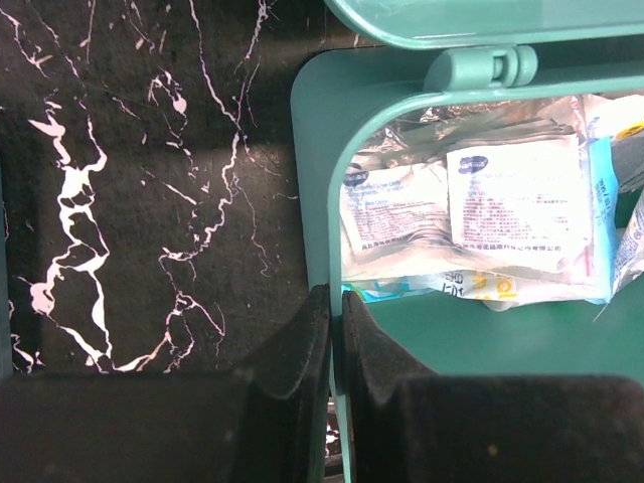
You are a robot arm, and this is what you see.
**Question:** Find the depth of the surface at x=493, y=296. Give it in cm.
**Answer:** 19.7 cm

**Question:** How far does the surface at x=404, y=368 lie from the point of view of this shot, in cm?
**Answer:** 7.9 cm

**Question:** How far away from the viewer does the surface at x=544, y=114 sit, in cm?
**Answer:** 15.5 cm

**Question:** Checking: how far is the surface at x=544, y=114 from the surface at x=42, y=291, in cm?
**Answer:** 25.5 cm

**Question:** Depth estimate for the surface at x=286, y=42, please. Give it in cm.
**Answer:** 19.7 cm

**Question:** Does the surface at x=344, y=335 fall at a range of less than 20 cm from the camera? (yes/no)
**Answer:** yes

